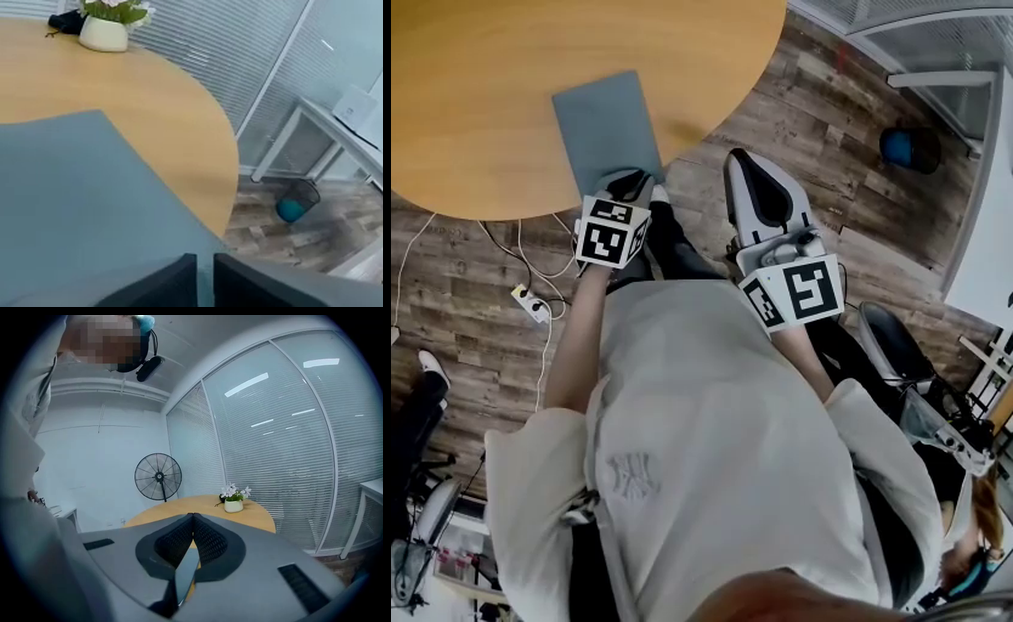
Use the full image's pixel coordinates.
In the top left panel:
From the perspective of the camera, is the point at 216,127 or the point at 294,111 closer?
the point at 216,127

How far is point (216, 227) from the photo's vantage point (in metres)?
0.171

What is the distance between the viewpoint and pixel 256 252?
1.013m

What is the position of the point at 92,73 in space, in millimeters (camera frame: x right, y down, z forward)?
(-181, -146, 332)

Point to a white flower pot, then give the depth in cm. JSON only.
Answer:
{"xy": [103, 31], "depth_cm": 42.5}

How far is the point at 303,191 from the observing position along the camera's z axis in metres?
1.274

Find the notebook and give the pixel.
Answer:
[46,205]

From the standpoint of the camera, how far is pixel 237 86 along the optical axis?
1.094 m

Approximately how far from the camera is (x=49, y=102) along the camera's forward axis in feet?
0.714

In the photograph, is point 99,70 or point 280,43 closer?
point 99,70

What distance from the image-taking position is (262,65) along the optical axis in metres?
1.038

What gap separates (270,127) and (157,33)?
0.964 metres

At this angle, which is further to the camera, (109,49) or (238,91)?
(238,91)

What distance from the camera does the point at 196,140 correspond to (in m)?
0.274

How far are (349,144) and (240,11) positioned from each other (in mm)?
872

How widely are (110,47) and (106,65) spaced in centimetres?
11.6

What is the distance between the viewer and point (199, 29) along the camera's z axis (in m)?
0.851

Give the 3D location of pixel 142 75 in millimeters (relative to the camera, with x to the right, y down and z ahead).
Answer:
(-105, -166, 407)

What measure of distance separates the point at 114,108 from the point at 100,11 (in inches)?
13.51
